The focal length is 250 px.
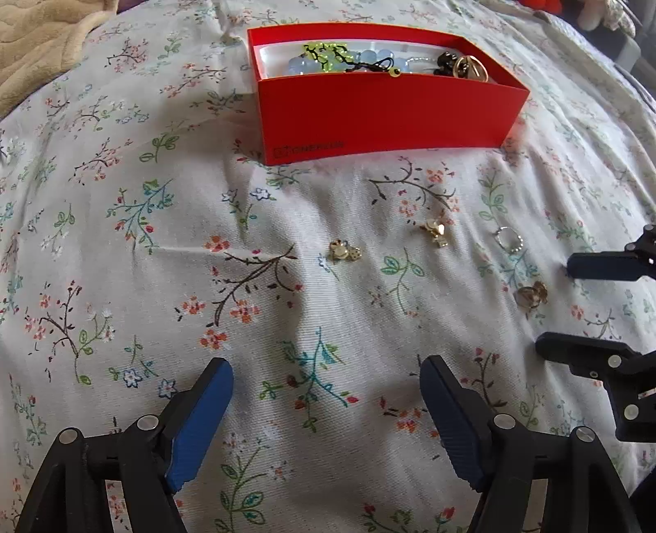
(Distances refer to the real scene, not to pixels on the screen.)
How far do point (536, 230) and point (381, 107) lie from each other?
0.13m

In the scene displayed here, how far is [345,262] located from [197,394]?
0.290ft

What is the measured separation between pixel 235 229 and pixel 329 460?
111 millimetres

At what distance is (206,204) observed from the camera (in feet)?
0.47

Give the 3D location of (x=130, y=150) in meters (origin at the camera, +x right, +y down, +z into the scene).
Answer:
(-0.137, -0.087, 0.161)

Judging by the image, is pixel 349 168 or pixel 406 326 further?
pixel 349 168

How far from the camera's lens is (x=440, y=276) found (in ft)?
0.47

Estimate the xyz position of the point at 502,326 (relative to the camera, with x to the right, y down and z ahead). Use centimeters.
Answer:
(8.7, 2.5, 13.1)

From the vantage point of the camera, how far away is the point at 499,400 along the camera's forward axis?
0.11 meters

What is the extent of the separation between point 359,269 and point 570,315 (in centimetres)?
13.4

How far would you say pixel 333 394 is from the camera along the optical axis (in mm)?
114

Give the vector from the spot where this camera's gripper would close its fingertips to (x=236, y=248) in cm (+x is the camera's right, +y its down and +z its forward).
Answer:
(-4.3, -4.8, 0.5)

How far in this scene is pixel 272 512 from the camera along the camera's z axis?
0.287 ft

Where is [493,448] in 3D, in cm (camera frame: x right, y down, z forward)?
(4.4, 4.6, 6.1)

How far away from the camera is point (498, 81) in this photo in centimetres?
16.6

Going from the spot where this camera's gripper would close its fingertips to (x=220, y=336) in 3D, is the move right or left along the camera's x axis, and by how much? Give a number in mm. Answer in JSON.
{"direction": "left", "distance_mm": 45}

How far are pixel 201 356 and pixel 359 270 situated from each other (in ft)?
0.27

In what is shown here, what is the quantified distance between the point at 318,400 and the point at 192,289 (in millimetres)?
74

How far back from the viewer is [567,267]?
0.15 metres

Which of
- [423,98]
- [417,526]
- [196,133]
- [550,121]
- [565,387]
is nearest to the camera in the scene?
[417,526]

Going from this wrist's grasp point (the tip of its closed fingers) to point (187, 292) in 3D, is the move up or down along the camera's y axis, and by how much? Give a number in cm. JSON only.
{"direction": "up", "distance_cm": 2.7}

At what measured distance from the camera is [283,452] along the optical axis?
0.10 metres

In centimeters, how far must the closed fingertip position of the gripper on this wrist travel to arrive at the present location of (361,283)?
3.5

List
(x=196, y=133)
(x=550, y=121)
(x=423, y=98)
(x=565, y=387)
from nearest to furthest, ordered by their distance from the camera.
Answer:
(x=565, y=387), (x=423, y=98), (x=196, y=133), (x=550, y=121)

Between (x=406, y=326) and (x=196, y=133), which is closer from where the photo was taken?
(x=406, y=326)

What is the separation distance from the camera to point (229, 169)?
6.11 inches

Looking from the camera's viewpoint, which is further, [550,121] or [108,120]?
[550,121]
